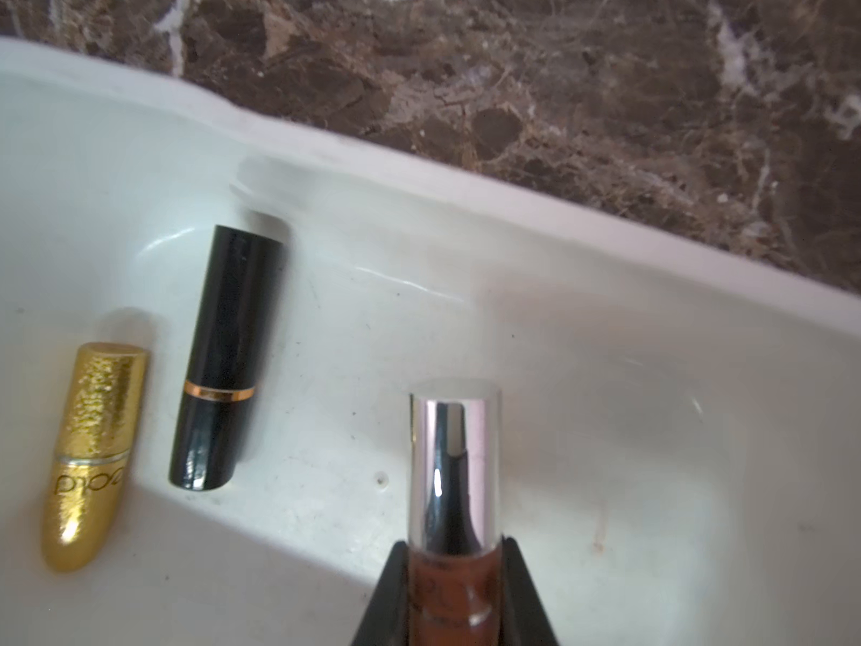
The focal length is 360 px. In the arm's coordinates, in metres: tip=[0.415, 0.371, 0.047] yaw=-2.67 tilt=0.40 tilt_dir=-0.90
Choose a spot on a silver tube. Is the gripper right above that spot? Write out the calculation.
Silver tube: at (469, 501)
Spot straight below the gripper: (451, 531)
Offset right in the image ≈ 0.005 m
Offset up in the image ≈ 0.016 m
Image right, in the arm's axes = (cos(yaw), sin(yaw)) = (cos(-2.67), sin(-2.67)) = (-0.891, -0.454)
Image up, in the arm's axes = (-sin(yaw), cos(yaw)) = (0.454, -0.891)
Move = offset right × image right + offset up × image up = 0.005 × (-0.891, -0.454) + 0.016 × (0.454, -0.891) = (0.003, -0.017) m
Goal = tip + move = (0.415, 0.371) + (0.003, -0.017) = (0.418, 0.354) m
Distance to move = √(0.003² + (-0.017)²) = 0.017 m
Lined up (within 0.02 m)? 0.017 < 0.02, so yes
